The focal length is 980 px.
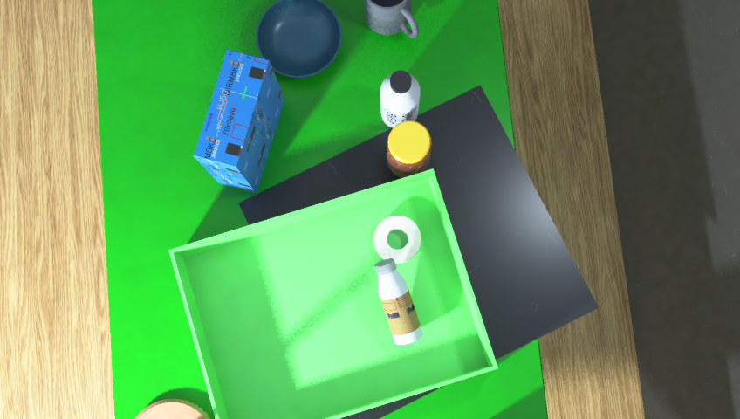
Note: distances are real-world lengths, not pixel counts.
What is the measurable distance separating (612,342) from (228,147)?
47.63 inches

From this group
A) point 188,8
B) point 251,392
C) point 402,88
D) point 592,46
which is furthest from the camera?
point 592,46

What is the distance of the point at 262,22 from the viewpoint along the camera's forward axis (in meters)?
1.517

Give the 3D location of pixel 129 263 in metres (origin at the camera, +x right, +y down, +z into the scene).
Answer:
(-0.365, 0.081, 1.493)

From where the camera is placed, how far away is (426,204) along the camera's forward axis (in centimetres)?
149.5

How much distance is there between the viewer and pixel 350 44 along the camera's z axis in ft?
5.054

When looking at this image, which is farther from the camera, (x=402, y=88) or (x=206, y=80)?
(x=206, y=80)

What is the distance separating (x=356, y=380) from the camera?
1.456 m

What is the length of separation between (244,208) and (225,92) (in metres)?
0.236

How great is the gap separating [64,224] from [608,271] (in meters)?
1.248

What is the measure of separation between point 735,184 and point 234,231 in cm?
75.9

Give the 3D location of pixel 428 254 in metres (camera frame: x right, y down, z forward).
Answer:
(0.089, 0.068, 1.483)

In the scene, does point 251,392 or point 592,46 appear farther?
point 592,46

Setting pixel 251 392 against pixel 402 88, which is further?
pixel 251 392

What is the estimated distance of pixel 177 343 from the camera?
1.473 m

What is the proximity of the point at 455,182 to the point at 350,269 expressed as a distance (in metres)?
0.209

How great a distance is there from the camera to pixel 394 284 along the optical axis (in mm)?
1407

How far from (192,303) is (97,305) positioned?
2.848ft

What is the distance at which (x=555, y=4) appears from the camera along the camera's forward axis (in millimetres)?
2324

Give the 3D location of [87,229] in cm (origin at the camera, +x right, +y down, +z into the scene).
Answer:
(-64.9, 4.5, 226.2)

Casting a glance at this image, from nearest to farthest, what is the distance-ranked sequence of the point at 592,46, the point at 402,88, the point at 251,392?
the point at 402,88 → the point at 251,392 → the point at 592,46

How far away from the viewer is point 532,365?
1.458 meters

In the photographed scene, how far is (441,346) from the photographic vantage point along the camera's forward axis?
1462 millimetres
